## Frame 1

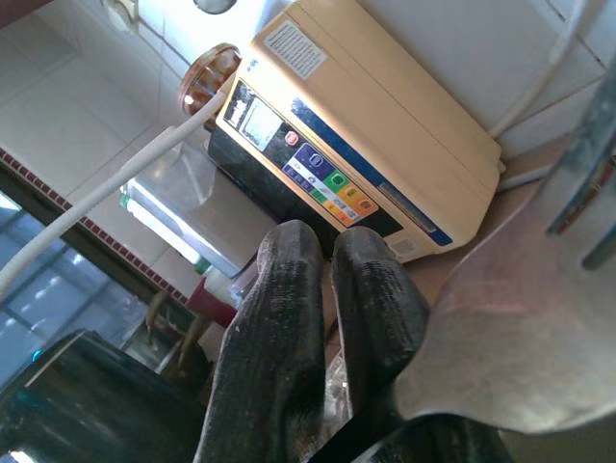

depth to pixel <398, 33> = 16.5 inches.
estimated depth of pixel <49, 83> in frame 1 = 36.2 inches.
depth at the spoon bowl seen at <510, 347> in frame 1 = 2.2 inches.
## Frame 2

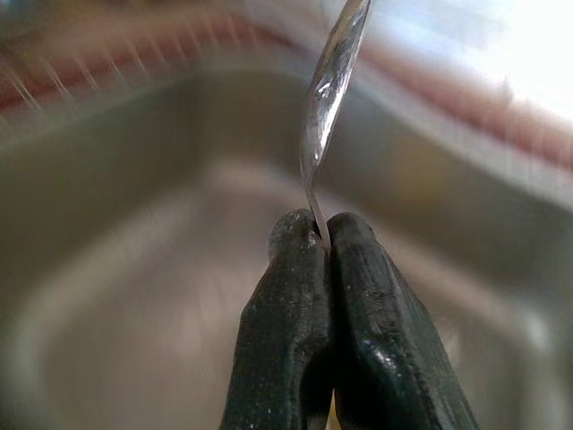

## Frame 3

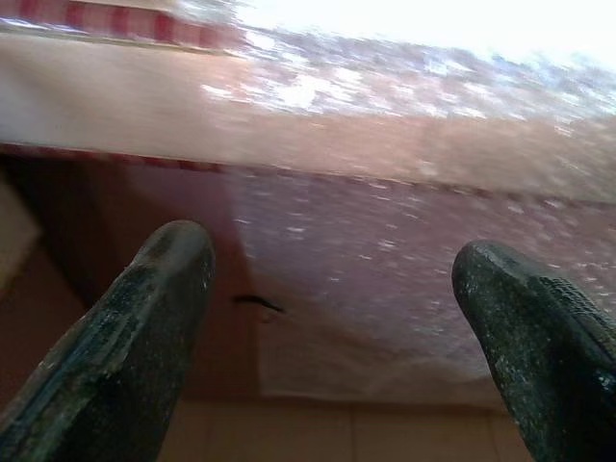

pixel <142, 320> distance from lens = 2.5 inches.
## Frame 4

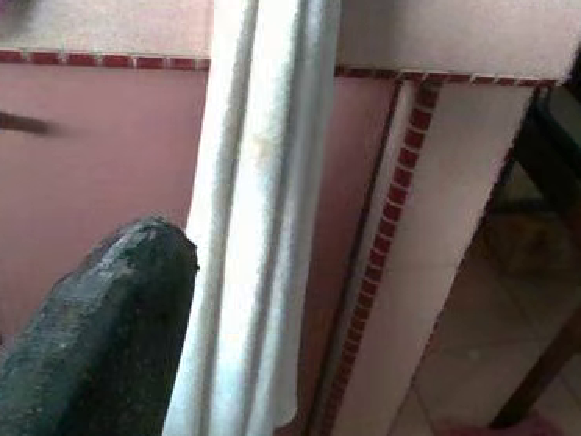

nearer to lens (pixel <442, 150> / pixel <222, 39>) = Pixel <222, 39>.
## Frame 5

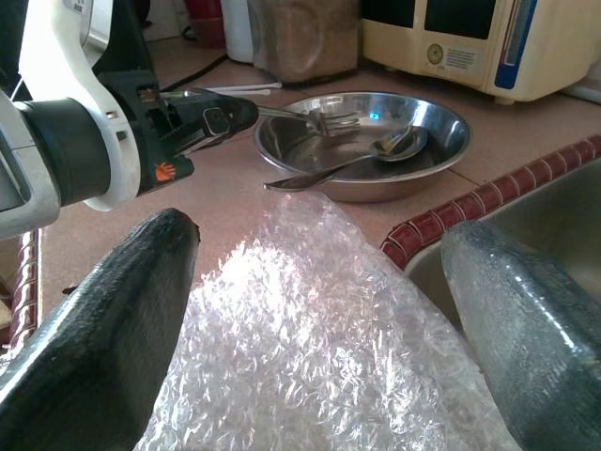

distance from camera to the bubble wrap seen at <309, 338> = 5.6 inches.
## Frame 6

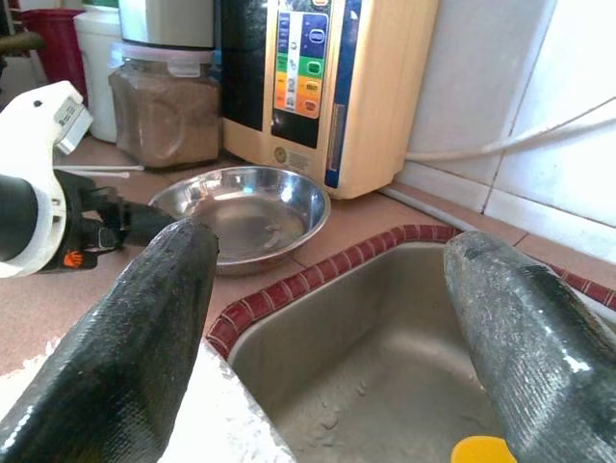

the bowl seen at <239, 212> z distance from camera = 15.5 inches.
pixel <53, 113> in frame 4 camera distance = 16.9 inches.
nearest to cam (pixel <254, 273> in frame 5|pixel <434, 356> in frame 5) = Pixel <434, 356> in frame 5.
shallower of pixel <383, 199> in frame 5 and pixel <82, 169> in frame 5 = Pixel <82, 169> in frame 5.
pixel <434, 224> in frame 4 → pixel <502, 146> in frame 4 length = 4.0 inches.
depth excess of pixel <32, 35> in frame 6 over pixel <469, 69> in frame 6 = 4.7 inches.
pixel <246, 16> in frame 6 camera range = 17.2 inches.
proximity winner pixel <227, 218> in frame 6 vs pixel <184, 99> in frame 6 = Pixel <227, 218> in frame 6.
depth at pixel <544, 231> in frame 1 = 2.5 inches.
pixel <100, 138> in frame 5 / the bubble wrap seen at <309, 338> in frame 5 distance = 4.9 inches.
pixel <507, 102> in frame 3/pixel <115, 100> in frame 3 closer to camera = Pixel <507, 102> in frame 3.
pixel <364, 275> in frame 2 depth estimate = 2.6 inches.
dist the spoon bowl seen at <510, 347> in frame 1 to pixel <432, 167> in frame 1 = 12.7 inches.
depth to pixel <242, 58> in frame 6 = 18.2 inches.
